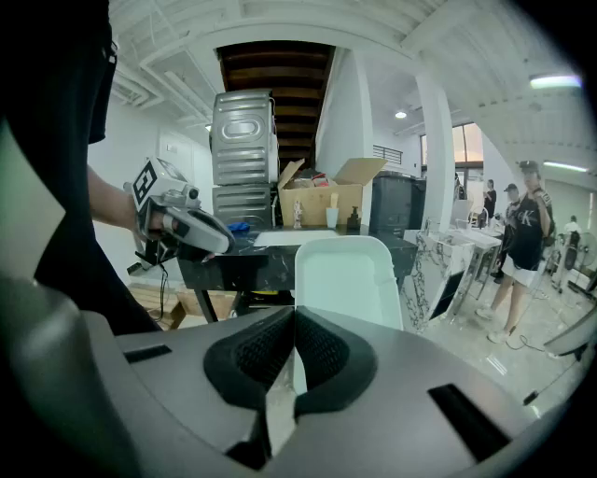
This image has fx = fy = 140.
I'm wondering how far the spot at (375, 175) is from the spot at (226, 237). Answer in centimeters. 97.1
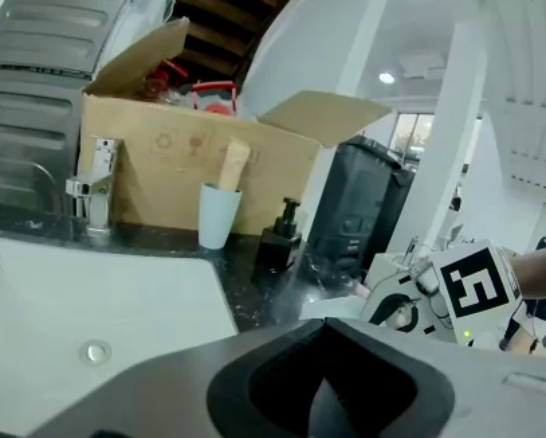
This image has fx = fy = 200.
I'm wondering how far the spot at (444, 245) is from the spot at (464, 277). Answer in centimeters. 220.5
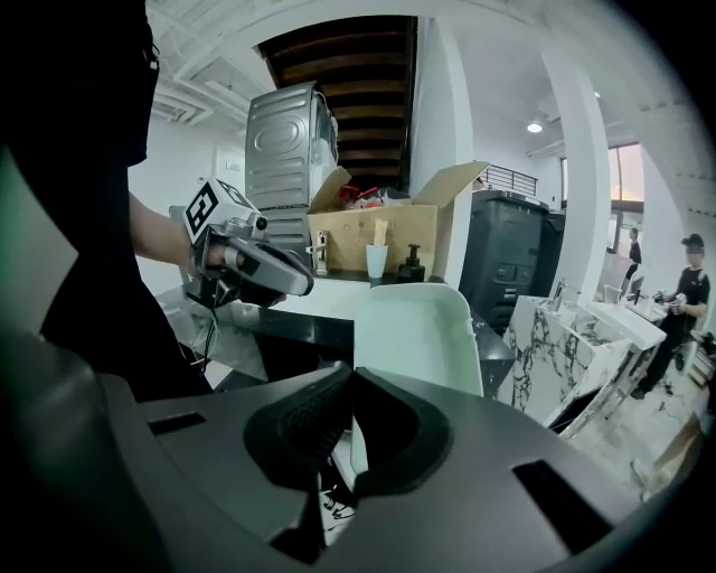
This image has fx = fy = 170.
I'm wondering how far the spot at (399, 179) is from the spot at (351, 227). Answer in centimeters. 198.8
